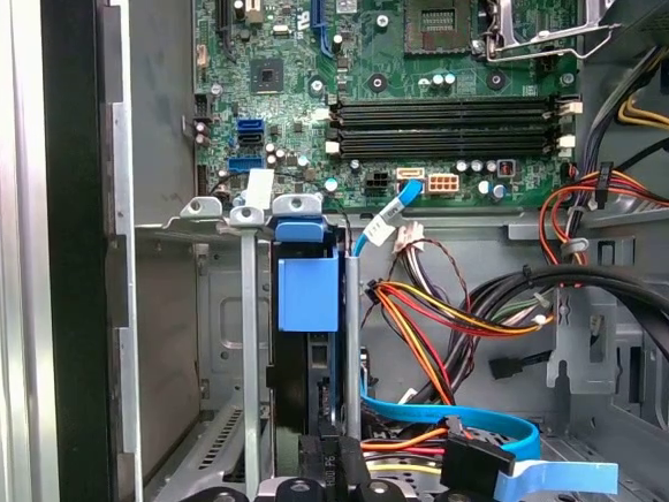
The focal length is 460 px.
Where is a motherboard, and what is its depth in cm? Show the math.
Position in the image: (355, 97)
Endpoints: (196, 105), (562, 105)
Size in the image = 562 - 196 = 366 px
True size ≈ 23.1 cm
Distance from the camera = focal length · true size / size in the image = 460 · 23.1 / 366 = 29.0 cm
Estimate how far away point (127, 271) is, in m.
0.16
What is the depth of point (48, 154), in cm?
14.9
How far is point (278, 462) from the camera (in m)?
0.17
